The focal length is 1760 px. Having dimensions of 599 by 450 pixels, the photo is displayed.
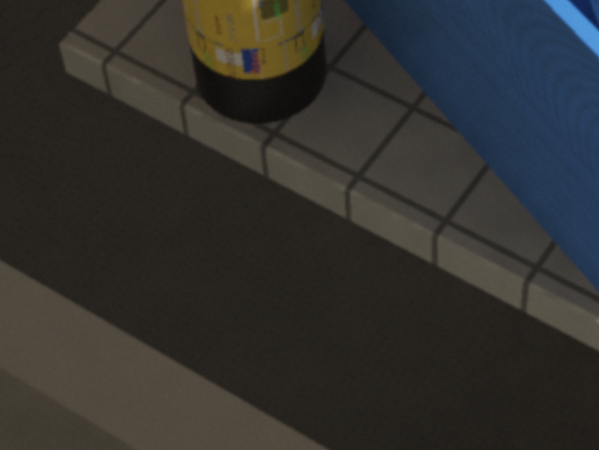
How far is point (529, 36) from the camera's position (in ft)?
2.77

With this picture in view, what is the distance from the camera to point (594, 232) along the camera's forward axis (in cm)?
88.8

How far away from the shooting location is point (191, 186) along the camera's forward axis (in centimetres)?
173.6

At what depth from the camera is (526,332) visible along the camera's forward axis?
1620 millimetres

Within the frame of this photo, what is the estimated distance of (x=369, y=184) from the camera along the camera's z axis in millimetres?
967

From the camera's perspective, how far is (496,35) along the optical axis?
877 mm
